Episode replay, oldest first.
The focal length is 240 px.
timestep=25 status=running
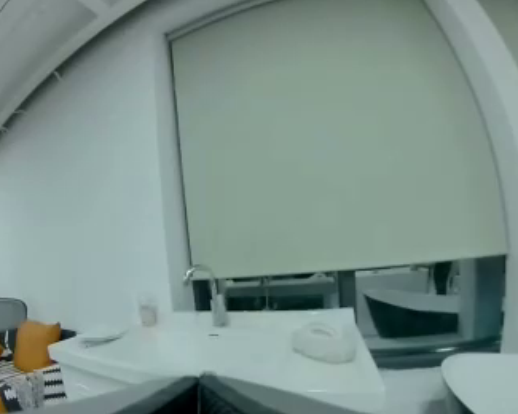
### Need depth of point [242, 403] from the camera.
~6.7 centimetres

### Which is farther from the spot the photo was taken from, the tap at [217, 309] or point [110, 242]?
point [110, 242]

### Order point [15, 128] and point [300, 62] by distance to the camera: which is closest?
point [300, 62]

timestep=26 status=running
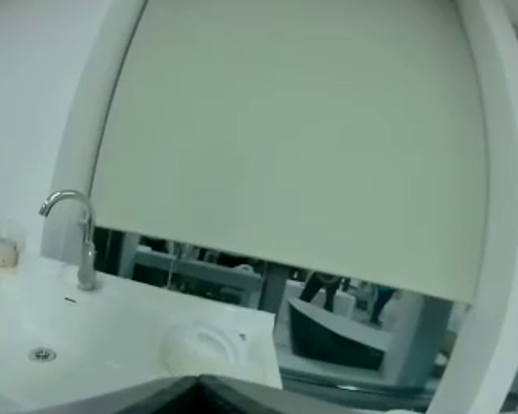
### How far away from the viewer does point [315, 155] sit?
~80.8 centimetres

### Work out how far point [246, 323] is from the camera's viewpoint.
~49.2 centimetres

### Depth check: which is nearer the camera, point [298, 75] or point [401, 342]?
point [298, 75]

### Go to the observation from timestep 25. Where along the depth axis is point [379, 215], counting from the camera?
~101.2 centimetres

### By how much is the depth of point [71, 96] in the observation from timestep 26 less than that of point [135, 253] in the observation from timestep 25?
37.4 centimetres

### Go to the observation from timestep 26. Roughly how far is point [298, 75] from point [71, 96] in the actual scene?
~79.8 centimetres

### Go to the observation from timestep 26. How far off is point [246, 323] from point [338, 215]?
~46.3 centimetres

